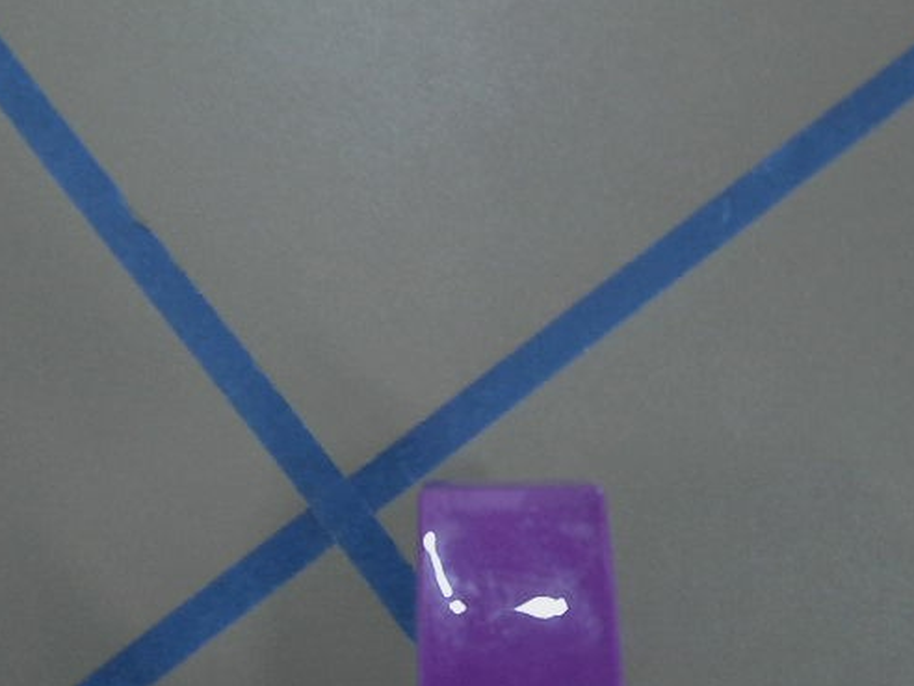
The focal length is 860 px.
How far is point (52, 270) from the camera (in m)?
0.194
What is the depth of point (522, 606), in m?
0.139
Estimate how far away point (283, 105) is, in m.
0.199
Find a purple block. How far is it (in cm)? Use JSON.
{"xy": [519, 642], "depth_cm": 13.8}
